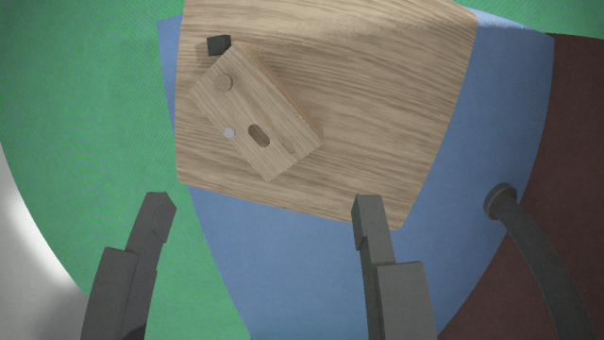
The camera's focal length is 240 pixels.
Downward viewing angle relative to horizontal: 62 deg
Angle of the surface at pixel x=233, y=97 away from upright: 90 deg
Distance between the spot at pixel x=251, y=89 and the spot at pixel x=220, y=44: 9.0 cm
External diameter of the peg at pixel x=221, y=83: 2.7 cm
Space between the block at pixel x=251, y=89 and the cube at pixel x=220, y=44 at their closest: 0.6 cm
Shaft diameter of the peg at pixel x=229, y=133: 1.6 cm
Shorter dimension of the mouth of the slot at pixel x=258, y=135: 2.0 cm
